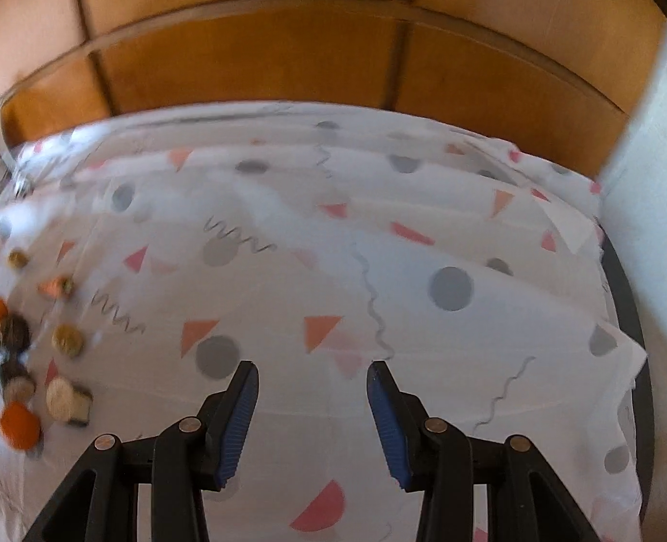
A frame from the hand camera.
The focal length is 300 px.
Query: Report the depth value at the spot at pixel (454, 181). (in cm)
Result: 24.6 cm
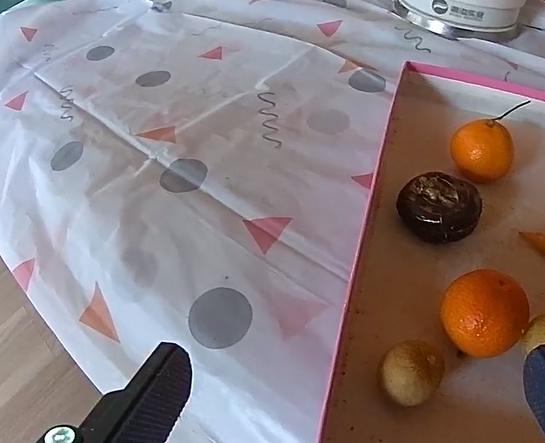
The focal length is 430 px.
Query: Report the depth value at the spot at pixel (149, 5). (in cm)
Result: 47.7 cm
